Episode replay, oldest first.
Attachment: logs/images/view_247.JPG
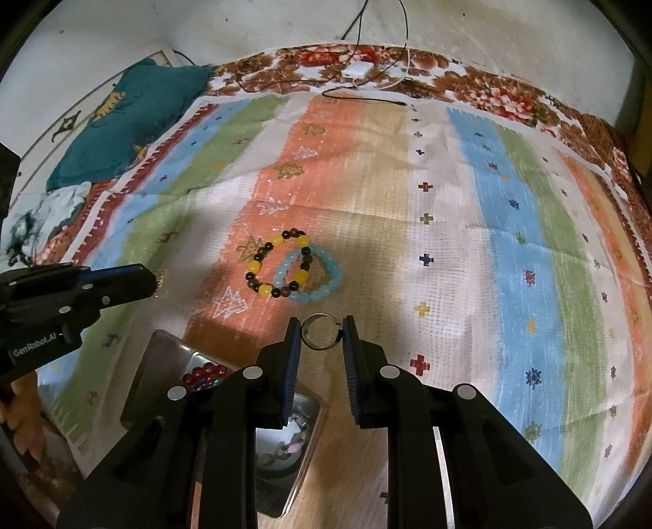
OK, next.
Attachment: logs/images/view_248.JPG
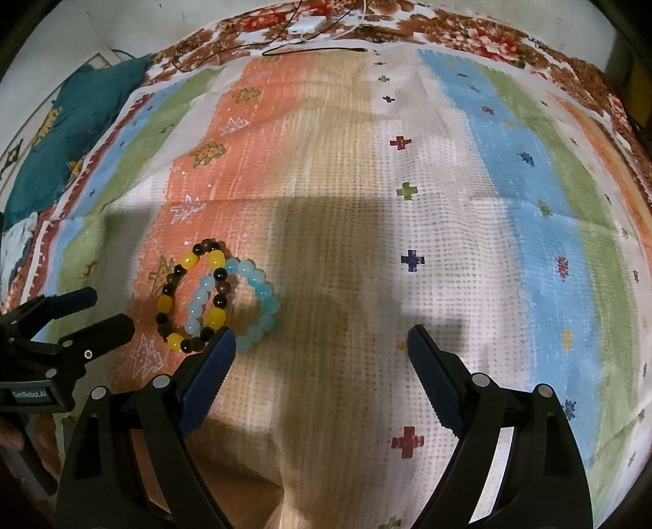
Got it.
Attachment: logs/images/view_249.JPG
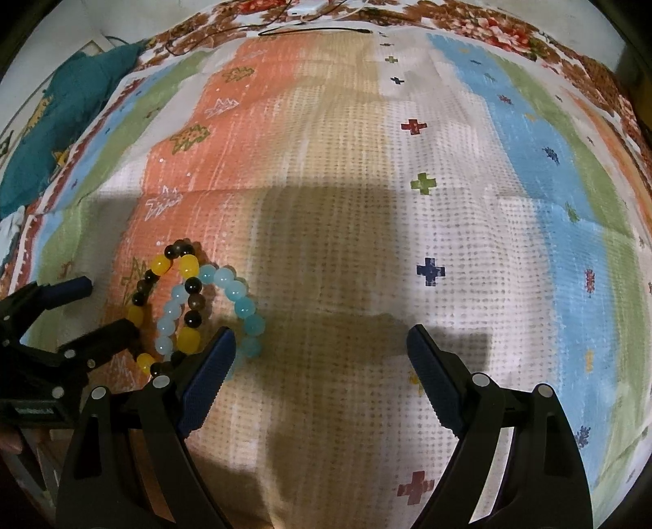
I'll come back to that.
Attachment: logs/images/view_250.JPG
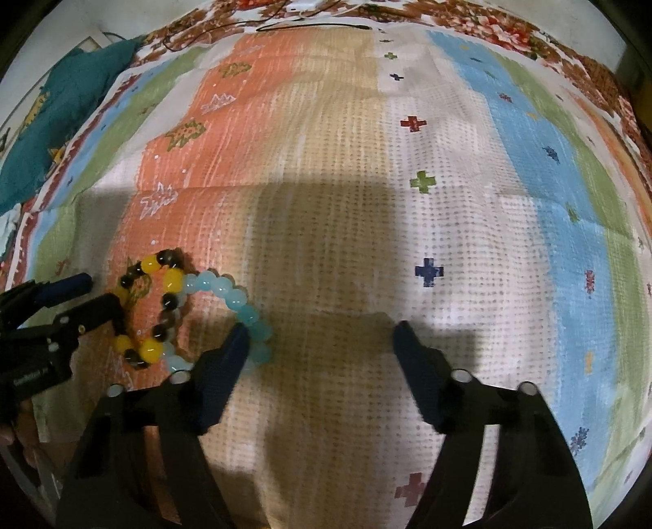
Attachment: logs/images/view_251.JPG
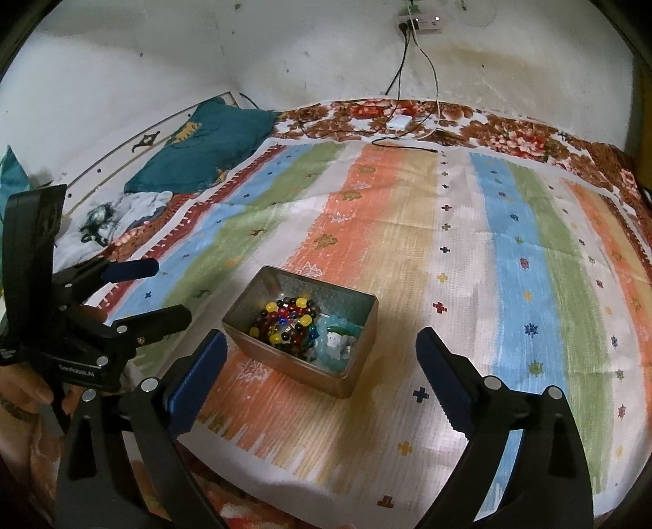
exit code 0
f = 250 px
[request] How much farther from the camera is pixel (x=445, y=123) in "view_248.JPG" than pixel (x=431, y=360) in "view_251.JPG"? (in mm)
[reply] 113mm.
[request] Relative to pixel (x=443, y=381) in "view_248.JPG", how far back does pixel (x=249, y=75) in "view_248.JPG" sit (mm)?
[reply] 236mm.
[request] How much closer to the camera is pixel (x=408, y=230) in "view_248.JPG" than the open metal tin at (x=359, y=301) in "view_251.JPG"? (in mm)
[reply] 91mm.
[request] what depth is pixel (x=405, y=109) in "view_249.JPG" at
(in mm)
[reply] 171mm.
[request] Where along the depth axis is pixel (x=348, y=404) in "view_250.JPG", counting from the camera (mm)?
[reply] 104mm.
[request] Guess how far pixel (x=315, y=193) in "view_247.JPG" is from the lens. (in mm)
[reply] 323mm.
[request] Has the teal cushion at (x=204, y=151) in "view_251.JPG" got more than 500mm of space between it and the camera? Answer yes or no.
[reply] Yes.
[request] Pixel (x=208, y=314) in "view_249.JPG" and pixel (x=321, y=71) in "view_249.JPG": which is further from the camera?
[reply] Pixel (x=321, y=71) in "view_249.JPG".
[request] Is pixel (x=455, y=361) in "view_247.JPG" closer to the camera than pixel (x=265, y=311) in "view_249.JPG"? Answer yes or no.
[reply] No.
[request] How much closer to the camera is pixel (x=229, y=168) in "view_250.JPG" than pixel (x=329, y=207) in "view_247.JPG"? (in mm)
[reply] 144mm.
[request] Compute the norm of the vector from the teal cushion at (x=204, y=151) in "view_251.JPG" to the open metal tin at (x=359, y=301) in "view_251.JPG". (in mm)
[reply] 751mm.
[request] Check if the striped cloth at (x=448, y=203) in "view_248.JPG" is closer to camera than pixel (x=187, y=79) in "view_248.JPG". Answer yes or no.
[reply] Yes.
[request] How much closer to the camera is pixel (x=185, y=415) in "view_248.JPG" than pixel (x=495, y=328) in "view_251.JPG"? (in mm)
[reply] 187mm.
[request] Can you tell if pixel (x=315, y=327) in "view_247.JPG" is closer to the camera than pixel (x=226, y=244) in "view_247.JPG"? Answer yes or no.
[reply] Yes.
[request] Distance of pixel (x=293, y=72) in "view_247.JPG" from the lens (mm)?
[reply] 610mm.
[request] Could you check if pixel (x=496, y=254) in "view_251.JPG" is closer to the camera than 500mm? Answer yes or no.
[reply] Yes.
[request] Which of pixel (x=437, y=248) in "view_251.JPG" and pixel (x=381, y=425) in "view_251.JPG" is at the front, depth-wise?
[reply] Pixel (x=381, y=425) in "view_251.JPG".
